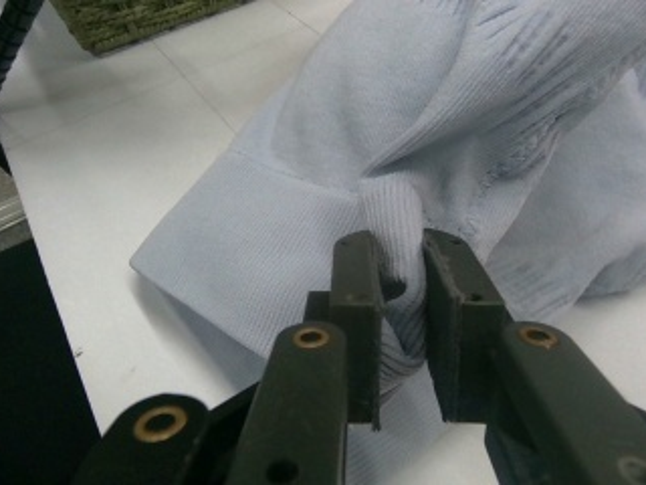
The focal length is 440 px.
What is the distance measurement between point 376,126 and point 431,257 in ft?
0.20

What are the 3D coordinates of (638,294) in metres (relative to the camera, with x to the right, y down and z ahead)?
(0.125, 0.020, 0.163)

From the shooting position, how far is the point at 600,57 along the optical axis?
93mm

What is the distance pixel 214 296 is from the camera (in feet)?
0.47

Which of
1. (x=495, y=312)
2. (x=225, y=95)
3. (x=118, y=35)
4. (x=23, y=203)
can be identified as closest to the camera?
(x=495, y=312)

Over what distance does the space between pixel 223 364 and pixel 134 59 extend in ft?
0.76

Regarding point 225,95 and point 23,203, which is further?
point 225,95

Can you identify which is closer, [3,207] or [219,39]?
[219,39]

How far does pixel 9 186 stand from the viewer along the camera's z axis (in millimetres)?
1244

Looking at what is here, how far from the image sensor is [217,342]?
173 mm

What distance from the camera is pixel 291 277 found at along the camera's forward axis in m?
0.13

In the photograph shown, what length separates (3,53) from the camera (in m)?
0.25

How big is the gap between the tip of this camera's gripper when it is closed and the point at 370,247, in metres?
0.01

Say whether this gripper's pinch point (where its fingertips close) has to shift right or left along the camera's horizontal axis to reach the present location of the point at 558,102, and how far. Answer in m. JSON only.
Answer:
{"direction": "right", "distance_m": 0.040}

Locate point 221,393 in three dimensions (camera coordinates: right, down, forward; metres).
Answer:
(-0.036, 0.054, 0.161)

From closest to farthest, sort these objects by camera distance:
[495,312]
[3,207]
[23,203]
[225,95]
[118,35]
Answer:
[495,312], [23,203], [225,95], [118,35], [3,207]

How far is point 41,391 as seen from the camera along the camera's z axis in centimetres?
25.7

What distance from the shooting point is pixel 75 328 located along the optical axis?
0.602 ft

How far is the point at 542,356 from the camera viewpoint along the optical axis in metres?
0.06

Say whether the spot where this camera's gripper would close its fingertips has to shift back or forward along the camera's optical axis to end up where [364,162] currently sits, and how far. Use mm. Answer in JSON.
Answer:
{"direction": "forward", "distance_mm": 25}

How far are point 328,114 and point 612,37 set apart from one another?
8.9cm

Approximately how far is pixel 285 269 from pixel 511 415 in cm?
7.6

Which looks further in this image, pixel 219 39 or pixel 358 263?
pixel 219 39

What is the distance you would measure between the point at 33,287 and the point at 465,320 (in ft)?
1.02

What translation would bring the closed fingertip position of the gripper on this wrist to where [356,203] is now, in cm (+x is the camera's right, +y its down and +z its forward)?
(-0.7, -1.8, 1.8)

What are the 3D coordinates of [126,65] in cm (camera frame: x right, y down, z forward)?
(-12.8, -11.6, 29.6)

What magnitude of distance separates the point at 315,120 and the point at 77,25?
22.1cm
